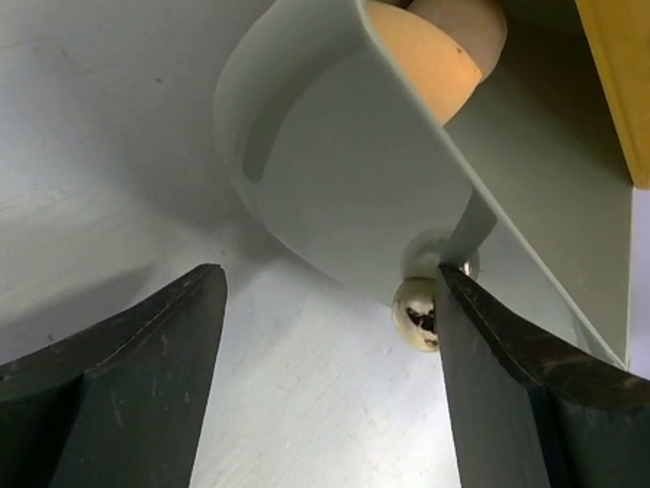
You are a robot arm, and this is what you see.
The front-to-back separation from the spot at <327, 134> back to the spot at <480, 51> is 9.3 cm.
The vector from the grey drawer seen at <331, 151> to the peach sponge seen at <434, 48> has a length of 3.5 cm.
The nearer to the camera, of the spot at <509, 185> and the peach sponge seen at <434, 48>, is the peach sponge seen at <434, 48>.
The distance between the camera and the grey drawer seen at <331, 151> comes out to 11.4 cm.
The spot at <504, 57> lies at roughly 25.9 cm from the camera.
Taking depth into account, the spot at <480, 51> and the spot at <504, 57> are 6.5 cm apart.
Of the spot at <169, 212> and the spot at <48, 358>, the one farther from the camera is the spot at <169, 212>.
